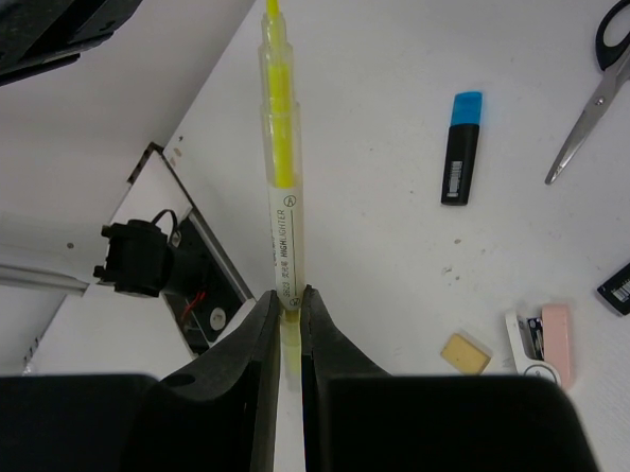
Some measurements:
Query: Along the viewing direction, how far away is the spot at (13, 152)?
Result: 65.9 cm.
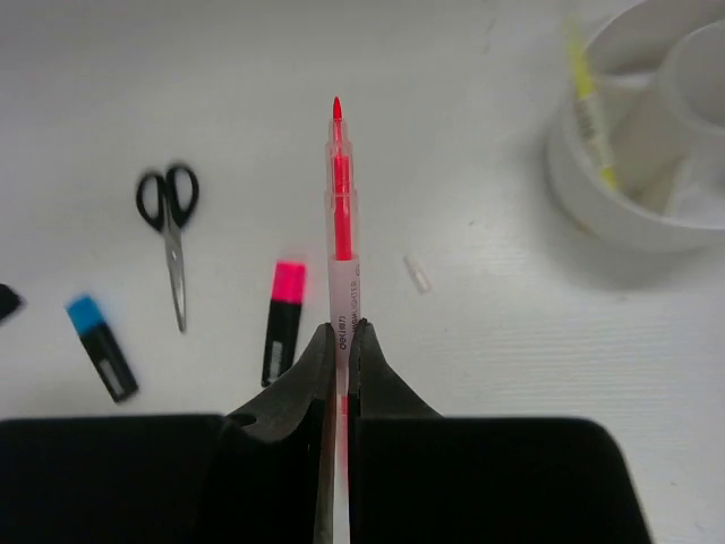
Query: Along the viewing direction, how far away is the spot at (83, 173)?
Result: 44.9 cm.
